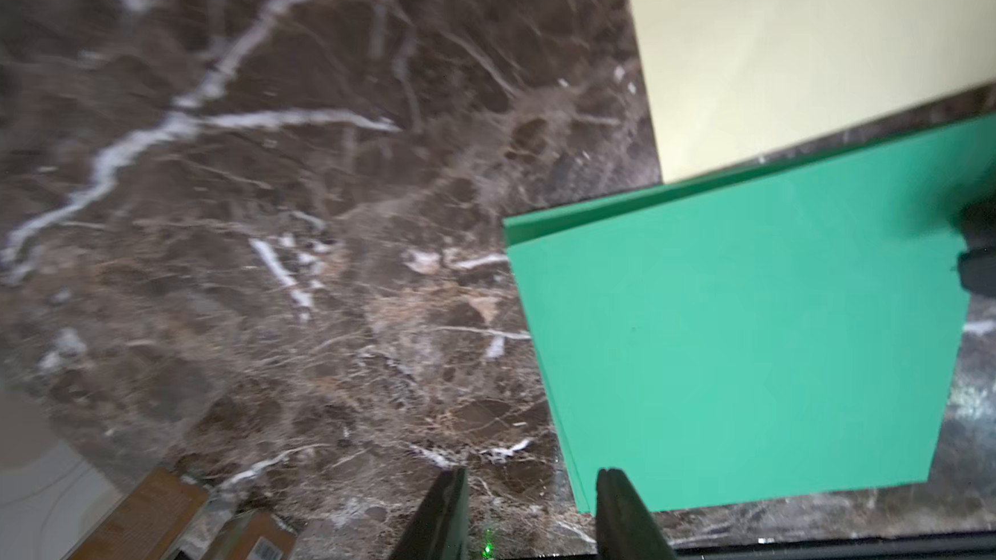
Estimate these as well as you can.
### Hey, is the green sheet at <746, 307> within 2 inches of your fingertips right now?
Nope.

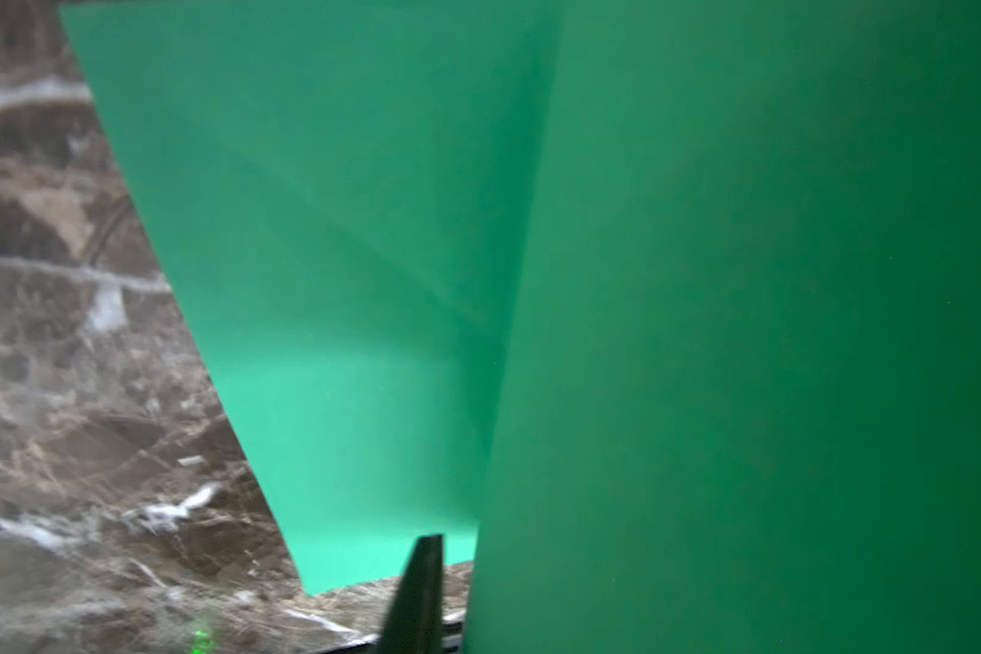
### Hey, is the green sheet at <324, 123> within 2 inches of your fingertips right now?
Nope.

